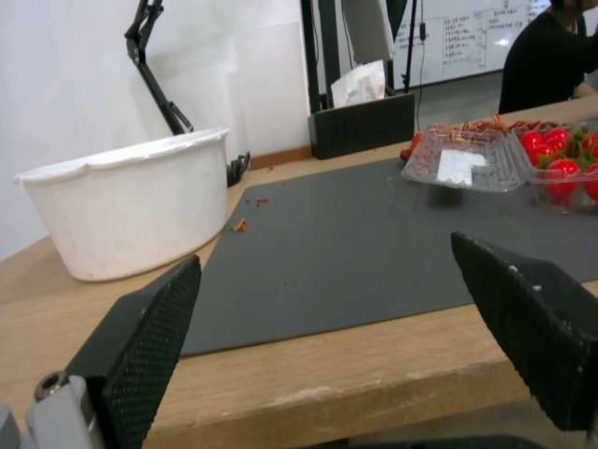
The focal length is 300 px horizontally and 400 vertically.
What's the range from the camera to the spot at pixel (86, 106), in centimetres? 72.5 cm
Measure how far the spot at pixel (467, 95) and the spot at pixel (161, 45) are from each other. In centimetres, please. 286.6 cm
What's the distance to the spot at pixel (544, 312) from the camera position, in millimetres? 75 mm
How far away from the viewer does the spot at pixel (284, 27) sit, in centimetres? 66.5 cm
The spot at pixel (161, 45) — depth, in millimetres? 709 mm
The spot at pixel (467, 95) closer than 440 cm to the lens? yes
